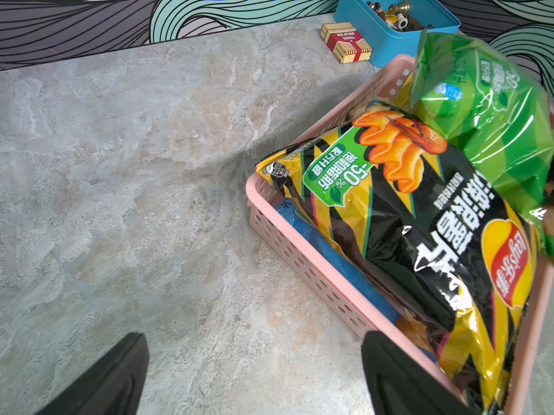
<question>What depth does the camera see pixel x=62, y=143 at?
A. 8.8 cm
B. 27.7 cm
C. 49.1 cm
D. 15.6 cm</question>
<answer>B</answer>
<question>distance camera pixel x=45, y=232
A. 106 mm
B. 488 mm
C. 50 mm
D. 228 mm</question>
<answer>D</answer>
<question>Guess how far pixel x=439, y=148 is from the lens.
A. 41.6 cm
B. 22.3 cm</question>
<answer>B</answer>
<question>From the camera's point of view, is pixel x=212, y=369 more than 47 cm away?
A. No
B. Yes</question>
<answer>A</answer>
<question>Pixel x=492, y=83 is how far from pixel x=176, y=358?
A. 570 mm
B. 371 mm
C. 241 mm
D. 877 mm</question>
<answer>B</answer>
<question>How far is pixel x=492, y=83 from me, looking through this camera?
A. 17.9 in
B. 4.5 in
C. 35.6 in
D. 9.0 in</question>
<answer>D</answer>
